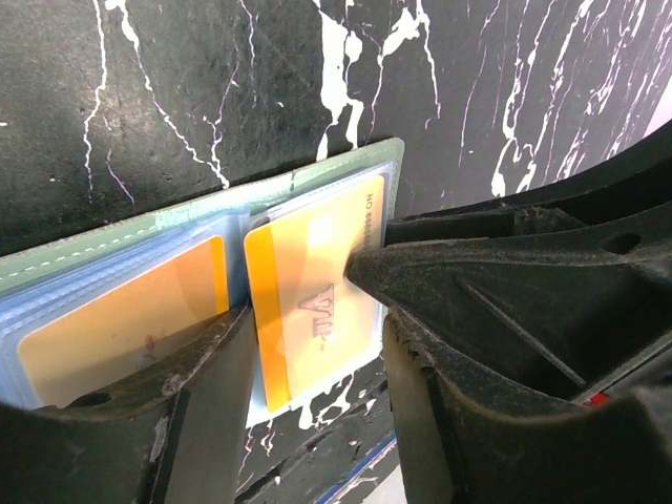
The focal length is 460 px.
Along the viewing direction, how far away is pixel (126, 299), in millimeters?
Close to 108 mm.
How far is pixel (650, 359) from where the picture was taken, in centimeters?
Roughly 12.8 cm from the viewpoint.
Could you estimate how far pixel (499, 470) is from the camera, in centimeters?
Approximately 5.3 cm.
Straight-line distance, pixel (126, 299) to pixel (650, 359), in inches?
Around 5.6 in.
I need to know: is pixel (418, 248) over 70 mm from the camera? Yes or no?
Yes.
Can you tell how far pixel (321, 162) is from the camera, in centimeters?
The depth is 14.7 cm.
